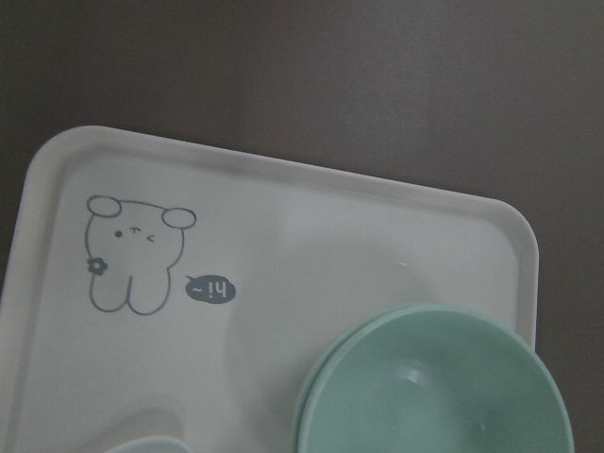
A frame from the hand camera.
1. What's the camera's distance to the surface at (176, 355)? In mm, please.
The camera is 246mm from the surface at (176, 355).
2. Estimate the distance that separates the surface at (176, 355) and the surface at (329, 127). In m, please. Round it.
approx 0.17m
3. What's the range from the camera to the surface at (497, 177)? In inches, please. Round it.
It's about 12in away.
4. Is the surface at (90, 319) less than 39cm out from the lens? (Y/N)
Y
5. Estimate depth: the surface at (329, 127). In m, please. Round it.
Its depth is about 0.28m.
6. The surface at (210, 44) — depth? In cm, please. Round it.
27cm, roughly.
